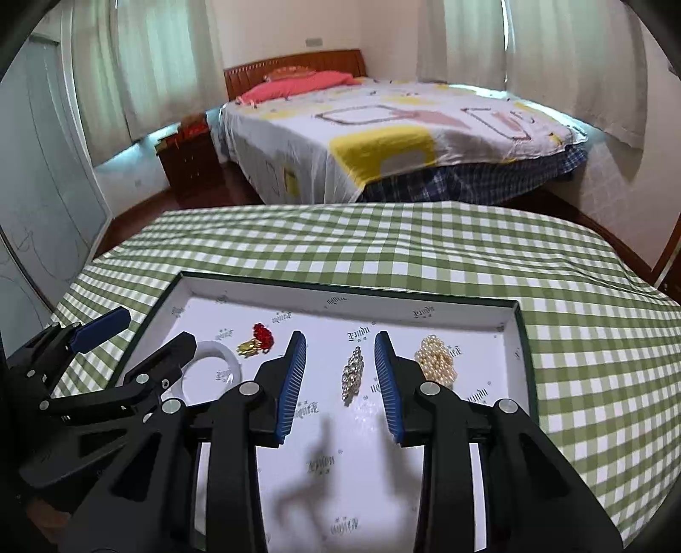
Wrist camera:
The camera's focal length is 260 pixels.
Question: What's the range from the camera to the red-and-gold charm?
Answer: 21.4 cm

